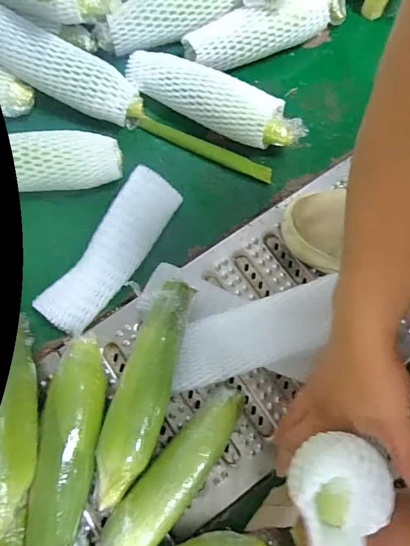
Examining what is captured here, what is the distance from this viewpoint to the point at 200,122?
530 millimetres

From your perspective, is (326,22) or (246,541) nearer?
(246,541)

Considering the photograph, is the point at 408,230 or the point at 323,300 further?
the point at 323,300

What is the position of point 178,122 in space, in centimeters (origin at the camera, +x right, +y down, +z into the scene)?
(-3.6, -20.8, 55.1)

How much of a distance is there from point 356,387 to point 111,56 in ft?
1.825

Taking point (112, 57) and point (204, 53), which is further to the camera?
point (112, 57)

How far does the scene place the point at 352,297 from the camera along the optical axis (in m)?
0.289

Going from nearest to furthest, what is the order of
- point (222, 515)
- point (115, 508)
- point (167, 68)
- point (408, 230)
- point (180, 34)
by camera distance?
point (408, 230) < point (115, 508) < point (222, 515) < point (167, 68) < point (180, 34)

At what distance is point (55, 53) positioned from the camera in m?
0.499

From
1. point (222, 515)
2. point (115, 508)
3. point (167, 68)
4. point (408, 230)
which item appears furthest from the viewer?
point (167, 68)

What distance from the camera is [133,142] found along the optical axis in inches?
21.53

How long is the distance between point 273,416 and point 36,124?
48.6cm

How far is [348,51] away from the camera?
596mm

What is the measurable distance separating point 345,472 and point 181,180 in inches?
16.39

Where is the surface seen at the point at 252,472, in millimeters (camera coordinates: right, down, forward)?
(53, 219, 437)

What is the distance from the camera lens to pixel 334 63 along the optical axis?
1.942 ft

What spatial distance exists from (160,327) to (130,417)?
92 millimetres

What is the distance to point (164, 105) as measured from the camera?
54.7 cm

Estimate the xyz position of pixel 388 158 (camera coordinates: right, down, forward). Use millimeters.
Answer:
(119, -75, 259)

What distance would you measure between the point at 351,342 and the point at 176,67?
404 mm

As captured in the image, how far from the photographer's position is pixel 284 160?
0.545m

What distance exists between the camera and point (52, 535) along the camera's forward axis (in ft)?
1.189

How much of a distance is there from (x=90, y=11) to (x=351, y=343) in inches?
20.21
